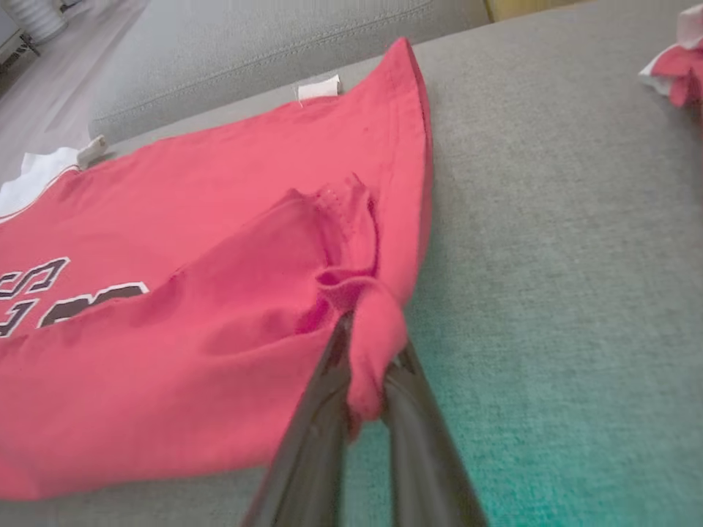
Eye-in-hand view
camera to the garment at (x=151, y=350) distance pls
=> approximately 14.6 cm
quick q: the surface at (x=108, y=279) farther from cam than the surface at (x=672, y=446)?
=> yes
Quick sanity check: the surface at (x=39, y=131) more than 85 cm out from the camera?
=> yes
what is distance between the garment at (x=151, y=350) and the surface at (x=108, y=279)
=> approximately 7.2 cm
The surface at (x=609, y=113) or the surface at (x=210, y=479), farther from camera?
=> the surface at (x=609, y=113)
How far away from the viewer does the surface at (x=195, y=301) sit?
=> approximately 15.2 cm
